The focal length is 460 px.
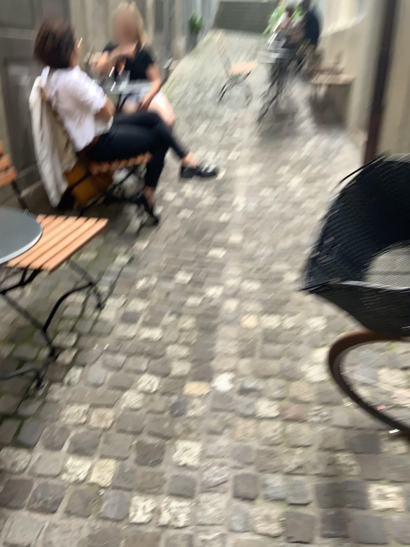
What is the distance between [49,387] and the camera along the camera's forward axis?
5.96 feet

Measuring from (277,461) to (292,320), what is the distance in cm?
80

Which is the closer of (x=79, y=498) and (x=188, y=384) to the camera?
(x=79, y=498)

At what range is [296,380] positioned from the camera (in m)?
1.89

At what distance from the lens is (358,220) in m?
1.12

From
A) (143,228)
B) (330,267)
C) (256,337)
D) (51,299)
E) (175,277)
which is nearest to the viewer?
(330,267)

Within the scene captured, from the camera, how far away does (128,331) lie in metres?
2.14

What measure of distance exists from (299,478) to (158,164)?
2134 mm

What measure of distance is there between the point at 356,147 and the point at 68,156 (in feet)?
9.29

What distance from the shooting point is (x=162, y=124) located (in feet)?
9.85

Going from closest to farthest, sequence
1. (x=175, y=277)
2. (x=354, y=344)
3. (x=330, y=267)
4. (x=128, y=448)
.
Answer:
(x=330, y=267)
(x=128, y=448)
(x=354, y=344)
(x=175, y=277)

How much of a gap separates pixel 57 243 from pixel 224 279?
38.9 inches

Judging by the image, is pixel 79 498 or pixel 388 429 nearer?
pixel 79 498

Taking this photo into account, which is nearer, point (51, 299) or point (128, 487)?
point (128, 487)

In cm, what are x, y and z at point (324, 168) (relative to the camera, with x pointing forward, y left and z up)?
(409, -108, 88)

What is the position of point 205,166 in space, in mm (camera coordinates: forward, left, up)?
(3064, -6, 675)

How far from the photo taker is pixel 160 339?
2102mm

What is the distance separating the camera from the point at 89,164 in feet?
9.41

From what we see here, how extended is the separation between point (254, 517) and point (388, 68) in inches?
130

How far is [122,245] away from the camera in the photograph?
2.83 meters

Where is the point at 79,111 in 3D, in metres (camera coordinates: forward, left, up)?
(2.71, 0.74, 0.93)

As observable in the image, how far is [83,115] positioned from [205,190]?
48.9 inches

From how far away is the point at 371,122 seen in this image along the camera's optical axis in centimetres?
379
